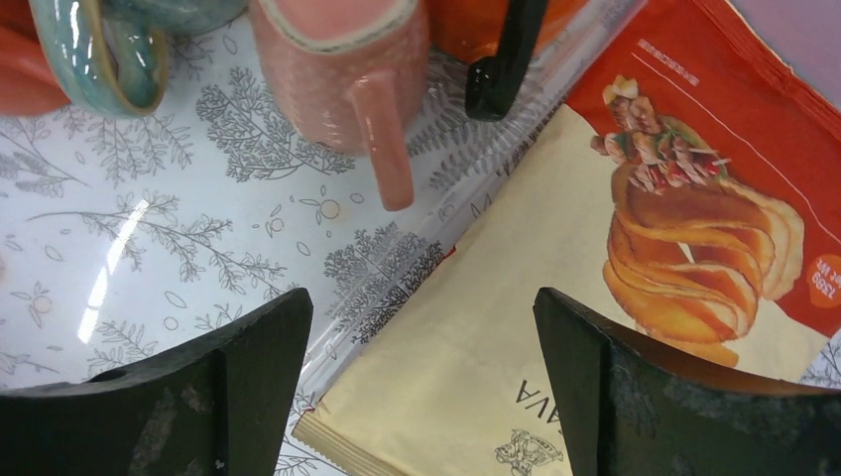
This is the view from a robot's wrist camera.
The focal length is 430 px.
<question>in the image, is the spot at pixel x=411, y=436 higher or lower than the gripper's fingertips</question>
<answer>Lower</answer>
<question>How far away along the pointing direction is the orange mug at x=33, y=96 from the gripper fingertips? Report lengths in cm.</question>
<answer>Around 7.5 cm</answer>
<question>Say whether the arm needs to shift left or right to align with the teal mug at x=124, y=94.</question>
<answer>Left</answer>
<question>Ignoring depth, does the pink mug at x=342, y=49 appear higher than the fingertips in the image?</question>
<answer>Yes</answer>
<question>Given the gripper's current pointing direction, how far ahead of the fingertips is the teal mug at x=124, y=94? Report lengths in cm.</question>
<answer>Around 5.6 cm</answer>
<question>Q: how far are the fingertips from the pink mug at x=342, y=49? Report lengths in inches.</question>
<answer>Around 3.2 in</answer>
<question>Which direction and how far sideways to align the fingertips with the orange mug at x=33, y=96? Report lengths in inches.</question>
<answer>6.3 in left</answer>
